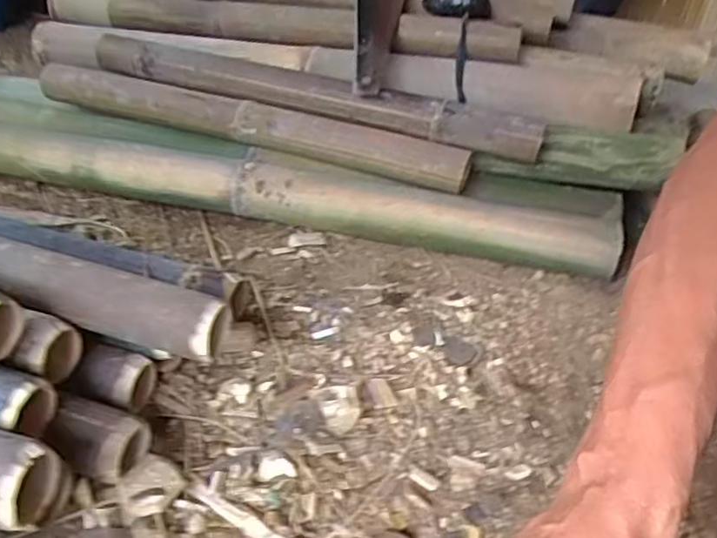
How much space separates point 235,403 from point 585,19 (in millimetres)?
860

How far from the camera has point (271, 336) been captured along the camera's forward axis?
70.6 cm

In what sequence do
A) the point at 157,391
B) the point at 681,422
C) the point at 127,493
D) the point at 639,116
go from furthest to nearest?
the point at 639,116 > the point at 157,391 > the point at 127,493 > the point at 681,422

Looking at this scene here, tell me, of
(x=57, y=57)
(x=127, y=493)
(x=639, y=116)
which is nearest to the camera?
(x=127, y=493)

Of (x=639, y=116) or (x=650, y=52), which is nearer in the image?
(x=639, y=116)

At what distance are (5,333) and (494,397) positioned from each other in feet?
1.51

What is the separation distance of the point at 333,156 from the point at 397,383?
0.35 metres

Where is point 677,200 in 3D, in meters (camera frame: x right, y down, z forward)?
(0.174, -0.037, 0.363)

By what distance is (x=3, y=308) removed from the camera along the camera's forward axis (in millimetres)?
481

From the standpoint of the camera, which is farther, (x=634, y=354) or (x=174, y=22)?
(x=174, y=22)

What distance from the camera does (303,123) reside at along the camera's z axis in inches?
35.24

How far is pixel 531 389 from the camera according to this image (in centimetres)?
69.7

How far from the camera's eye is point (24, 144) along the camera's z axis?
0.91 meters

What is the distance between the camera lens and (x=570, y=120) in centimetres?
89.1

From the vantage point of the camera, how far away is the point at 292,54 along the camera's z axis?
3.158 feet

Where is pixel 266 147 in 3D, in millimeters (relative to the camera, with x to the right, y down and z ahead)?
(-130, -171, 913)

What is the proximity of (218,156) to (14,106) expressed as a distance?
34.8cm

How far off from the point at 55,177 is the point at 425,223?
0.52m

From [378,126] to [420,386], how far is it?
37.1 centimetres

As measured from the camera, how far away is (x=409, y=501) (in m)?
0.55

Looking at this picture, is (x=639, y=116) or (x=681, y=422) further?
(x=639, y=116)

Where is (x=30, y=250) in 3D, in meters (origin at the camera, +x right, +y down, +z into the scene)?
(-0.284, -0.016, 0.554)

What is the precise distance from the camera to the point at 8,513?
0.40 meters
